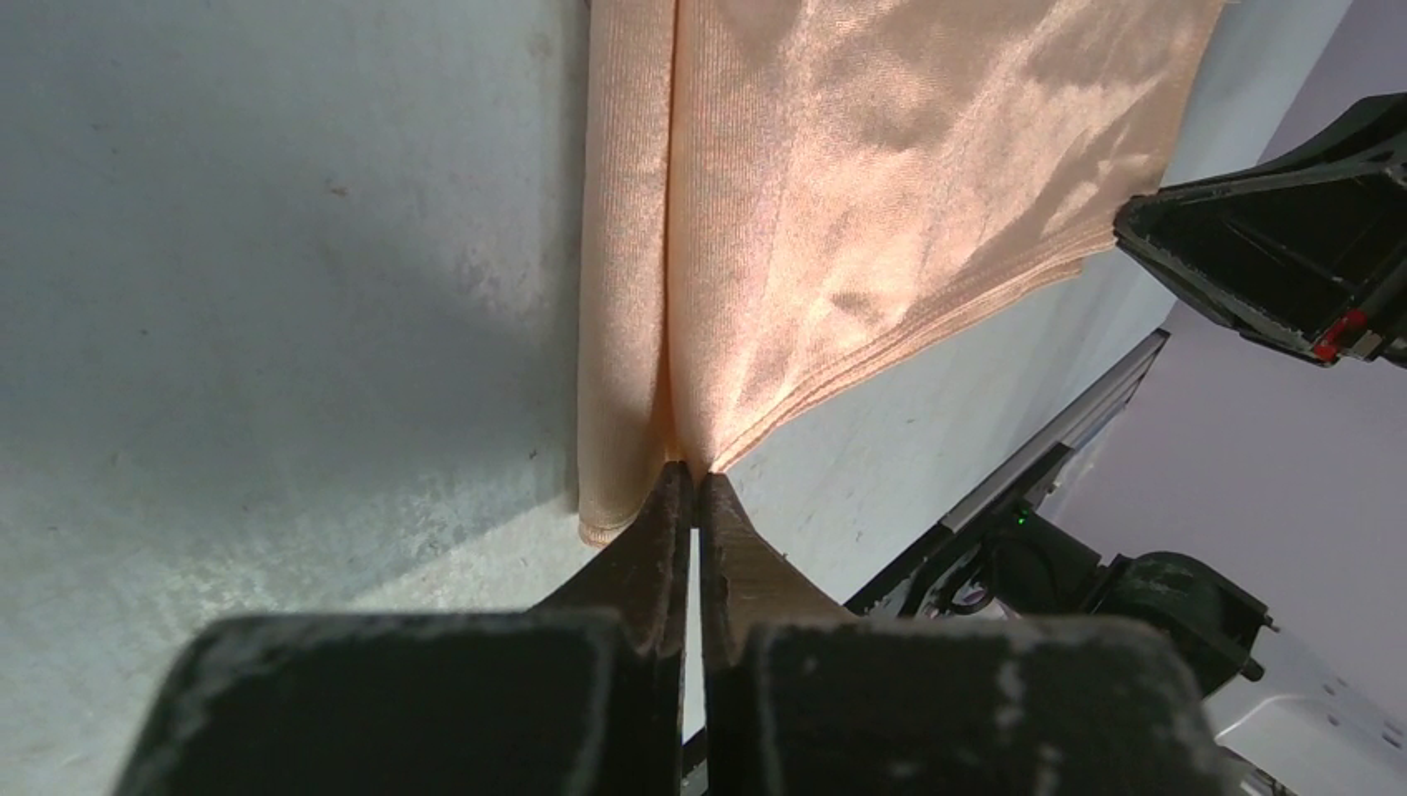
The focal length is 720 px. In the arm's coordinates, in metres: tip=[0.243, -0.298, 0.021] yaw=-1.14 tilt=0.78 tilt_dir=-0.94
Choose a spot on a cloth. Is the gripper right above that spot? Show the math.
Cloth: at (866, 161)
Where the gripper would land: (657, 453)
Error right in the picture ≈ 0.059 m
Error up in the picture ≈ 0.049 m
Picture right, in the arm's axes = (cos(yaw), sin(yaw)) = (cos(-1.14), sin(-1.14)) = (0.418, -0.909)
Picture up, in the arm's axes = (-sin(yaw), cos(yaw)) = (0.909, 0.418)
Move = error right × picture right + error up × picture up = 0.059 × (0.418, -0.909) + 0.049 × (0.909, 0.418) = (0.069, -0.033) m
New position = tip + move = (0.243, -0.298) + (0.069, -0.033) = (0.312, -0.331) m
Distance to move = √(0.069² + (-0.033)²) = 0.076 m
Lined up (within 0.02 m)? 0.076 ≥ 0.02, so no
